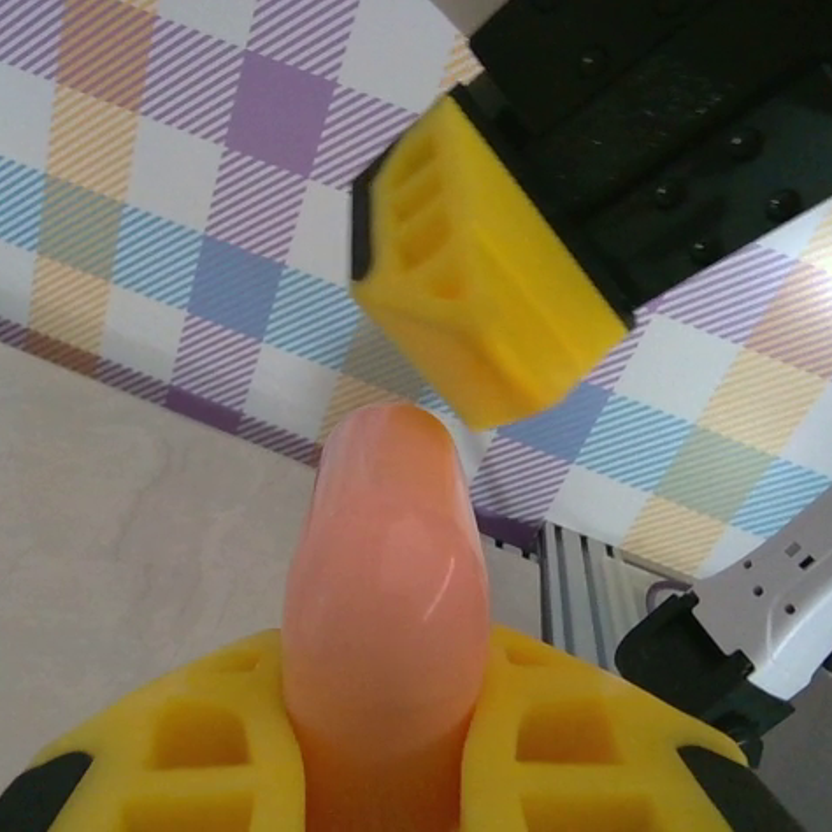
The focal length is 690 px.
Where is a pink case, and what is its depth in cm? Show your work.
Pixel: (385, 585)
Edges: (283, 616), (490, 616)
Span in the image = 490 - 283 = 207 px
Actual span ~ 2.0 cm
Depth = focal length * actual span / span in the image = 690 * 2.0 / 207 = 6.7 cm
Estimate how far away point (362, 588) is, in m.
0.062
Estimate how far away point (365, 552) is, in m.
0.063
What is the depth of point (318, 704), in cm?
6.4
